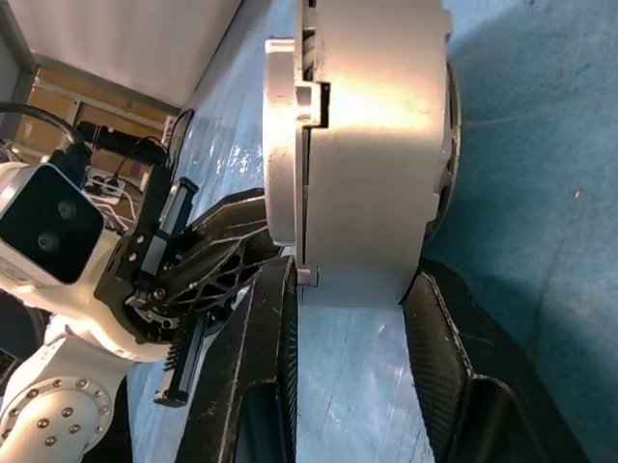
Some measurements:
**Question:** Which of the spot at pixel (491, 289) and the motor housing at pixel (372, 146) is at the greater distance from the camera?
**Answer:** the spot at pixel (491, 289)

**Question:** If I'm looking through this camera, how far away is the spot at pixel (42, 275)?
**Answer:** 15.3 cm

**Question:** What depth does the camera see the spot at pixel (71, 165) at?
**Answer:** 16.5 cm

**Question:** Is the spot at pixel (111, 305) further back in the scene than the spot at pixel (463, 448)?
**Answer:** yes

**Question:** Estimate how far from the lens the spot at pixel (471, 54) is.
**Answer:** 11.8 cm

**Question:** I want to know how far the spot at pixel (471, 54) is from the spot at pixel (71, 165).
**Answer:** 16.3 cm

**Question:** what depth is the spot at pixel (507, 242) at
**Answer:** 9.3 cm

